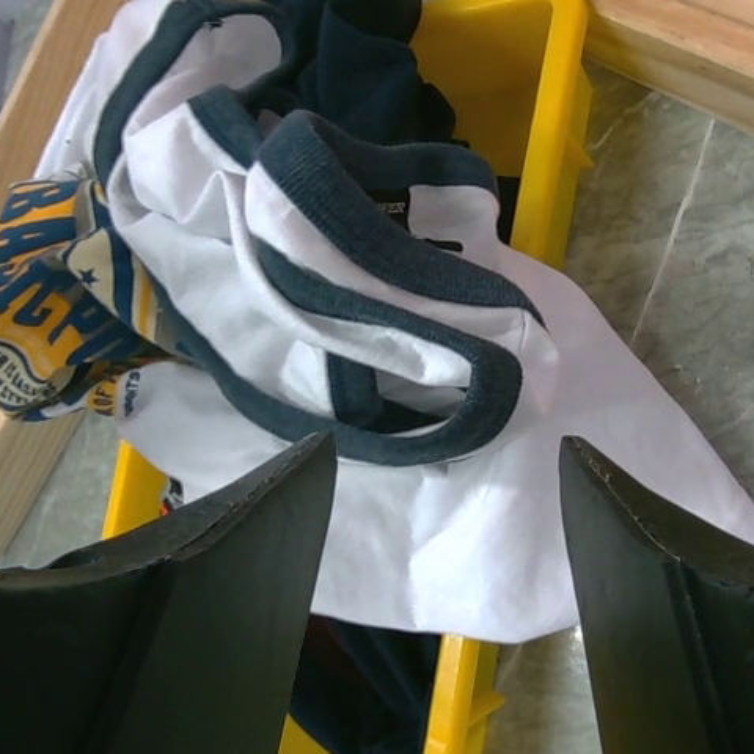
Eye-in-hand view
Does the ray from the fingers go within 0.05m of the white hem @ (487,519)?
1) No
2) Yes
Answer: 1)
